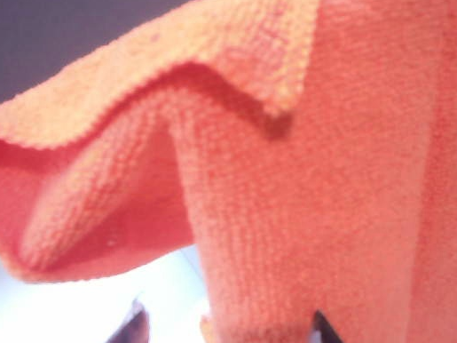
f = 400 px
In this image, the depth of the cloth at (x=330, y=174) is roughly 3.7 in.
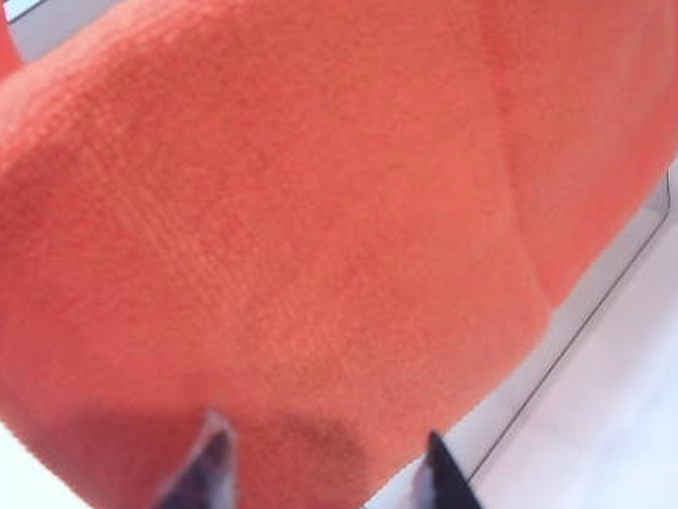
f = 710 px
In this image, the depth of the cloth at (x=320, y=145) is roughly 5.8 in.
